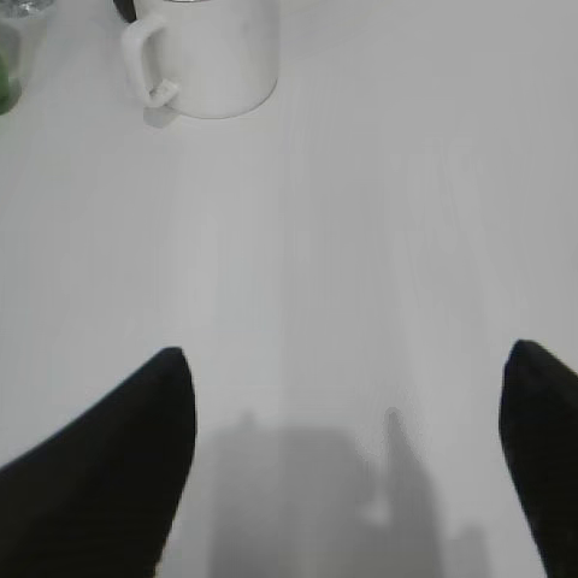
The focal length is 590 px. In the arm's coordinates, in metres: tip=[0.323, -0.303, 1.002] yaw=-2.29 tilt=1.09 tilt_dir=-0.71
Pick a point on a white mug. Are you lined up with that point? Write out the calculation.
White mug: pixel (214, 48)
Going straight down, the gripper lands at: (355, 565)
Offset right in the image ≈ -0.080 m
Offset up in the image ≈ 0.278 m
Image right, in the arm's axes = (cos(yaw), sin(yaw)) = (cos(-2.29), sin(-2.29)) = (-0.659, -0.752)
Image up, in the arm's axes = (-sin(yaw), cos(yaw)) = (0.752, -0.659)
Move = offset right × image right + offset up × image up = -0.080 × (-0.659, -0.752) + 0.278 × (0.752, -0.659) = (0.262, -0.123) m
New position = tip + move = (0.323, -0.303) + (0.262, -0.123) = (0.585, -0.426) m
Distance to move = √(0.262² + (-0.123)²) = 0.289 m
Lined up (within 0.02 m)? 0.289 ≥ 0.02, so no
